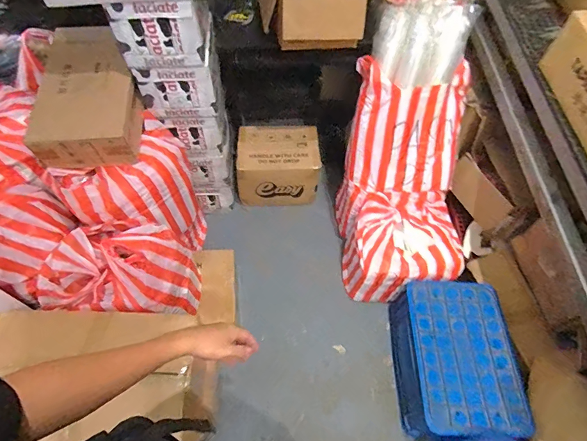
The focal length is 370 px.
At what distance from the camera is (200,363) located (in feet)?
3.77

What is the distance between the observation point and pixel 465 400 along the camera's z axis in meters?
1.18

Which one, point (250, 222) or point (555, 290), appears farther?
point (250, 222)

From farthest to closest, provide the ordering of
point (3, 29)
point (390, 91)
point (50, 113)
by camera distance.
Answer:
point (3, 29)
point (390, 91)
point (50, 113)

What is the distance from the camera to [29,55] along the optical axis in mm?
1185

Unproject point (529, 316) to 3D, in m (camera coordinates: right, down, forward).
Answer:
(0.868, 0.352, 1.356)

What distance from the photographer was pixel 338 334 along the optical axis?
1511 millimetres

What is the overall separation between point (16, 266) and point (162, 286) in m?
0.42

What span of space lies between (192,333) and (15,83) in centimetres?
107.7

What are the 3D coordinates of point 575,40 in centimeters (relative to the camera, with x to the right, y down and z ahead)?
(78.0, -49.6, 101.3)

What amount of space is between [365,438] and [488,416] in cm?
42.1

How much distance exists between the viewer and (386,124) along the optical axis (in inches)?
50.47

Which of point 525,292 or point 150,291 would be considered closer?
point 150,291

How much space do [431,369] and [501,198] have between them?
74.5cm

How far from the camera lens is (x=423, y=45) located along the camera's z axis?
114.1cm

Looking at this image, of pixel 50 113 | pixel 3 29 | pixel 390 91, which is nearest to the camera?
pixel 50 113

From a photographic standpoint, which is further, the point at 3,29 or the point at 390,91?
the point at 3,29

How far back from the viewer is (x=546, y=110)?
3.710 ft

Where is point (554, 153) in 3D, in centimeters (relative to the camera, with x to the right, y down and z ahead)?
(77.6, -19.9, 109.4)

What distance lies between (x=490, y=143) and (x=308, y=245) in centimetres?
88.1

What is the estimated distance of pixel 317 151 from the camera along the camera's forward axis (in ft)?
5.30

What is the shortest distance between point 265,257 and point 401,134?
83.8 centimetres

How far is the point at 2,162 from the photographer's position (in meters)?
1.08
